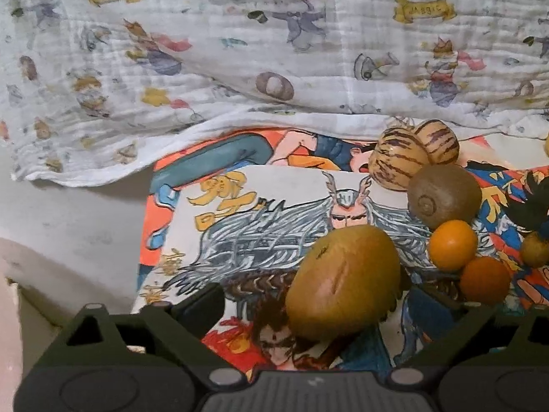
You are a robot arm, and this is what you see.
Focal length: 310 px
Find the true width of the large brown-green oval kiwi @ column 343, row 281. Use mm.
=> 62 mm, roughly.
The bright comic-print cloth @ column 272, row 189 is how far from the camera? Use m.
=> It's 0.26 m away.
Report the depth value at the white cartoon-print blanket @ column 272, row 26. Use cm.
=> I'd say 25 cm.
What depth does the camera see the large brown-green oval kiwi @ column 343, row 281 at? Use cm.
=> It's roughly 14 cm from the lens.
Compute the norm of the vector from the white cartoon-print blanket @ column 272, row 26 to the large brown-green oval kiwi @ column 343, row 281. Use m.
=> Just about 0.24 m.
